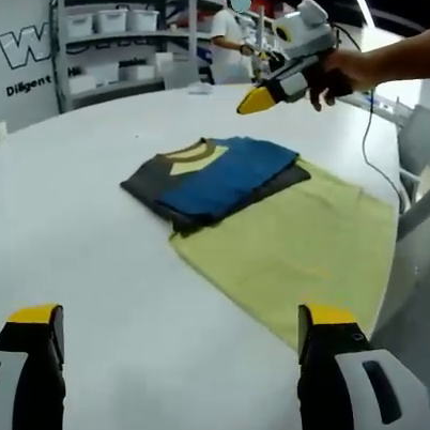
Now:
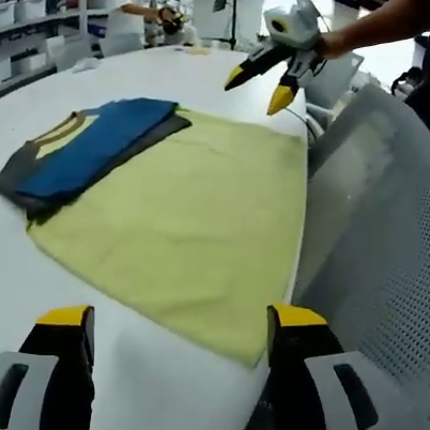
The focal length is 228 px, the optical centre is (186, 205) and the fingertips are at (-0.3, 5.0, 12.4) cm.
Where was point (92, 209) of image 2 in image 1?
[232, 235]
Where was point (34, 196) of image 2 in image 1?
[177, 210]
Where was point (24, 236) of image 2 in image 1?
[165, 244]
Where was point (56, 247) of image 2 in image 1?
[200, 262]
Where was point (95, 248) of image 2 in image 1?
[237, 271]
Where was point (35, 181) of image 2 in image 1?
[175, 196]
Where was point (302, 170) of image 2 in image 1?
[392, 233]
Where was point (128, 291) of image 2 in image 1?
[262, 310]
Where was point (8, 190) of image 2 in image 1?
[146, 198]
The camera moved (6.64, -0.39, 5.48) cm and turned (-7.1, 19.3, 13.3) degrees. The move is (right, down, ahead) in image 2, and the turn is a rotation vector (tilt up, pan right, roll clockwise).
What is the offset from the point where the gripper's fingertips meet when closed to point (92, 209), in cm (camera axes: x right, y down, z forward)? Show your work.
Same point in image 1: (232, 235)
Lens distortion: too large to triangulate
Estimated depth ≈ 22.6 cm
Right of the camera ≈ -9.9 cm
Down from the camera ≈ 0.4 cm
From the fingertips = (right, down, depth) − fingertips = (-9.9, 0.4, 22.6) − (-0.3, 5.0, 12.4) = (-9.6, -4.6, 10.2) cm
Between the fingers? no
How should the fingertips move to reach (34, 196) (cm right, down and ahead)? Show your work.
Same point in image 1: (177, 210)
Lens distortion: too large to triangulate
Estimated depth ≈ 22.1 cm
Right of the camera ≈ -17.5 cm
Down from the camera ≈ -1.1 cm
From the fingertips = (right, down, depth) − fingertips = (-17.5, -1.1, 22.1) − (-0.3, 5.0, 12.4) = (-17.2, -6.1, 9.7) cm
Between the fingers? no
